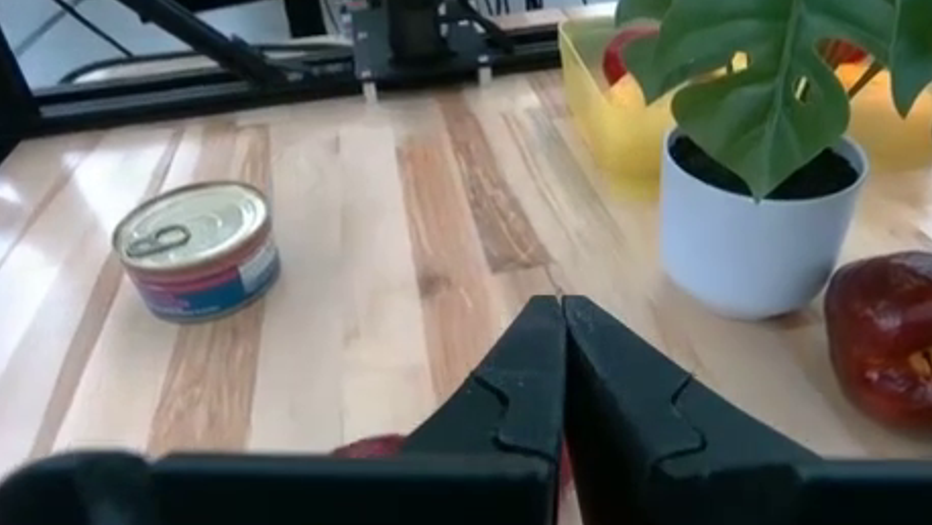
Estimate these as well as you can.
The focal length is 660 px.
Compared to 50 mm, is the tuna tin wider? Answer: yes
which of the dark red apple-like fruit seen at (928, 330) and the tuna tin does the camera see from farther away Answer: the tuna tin
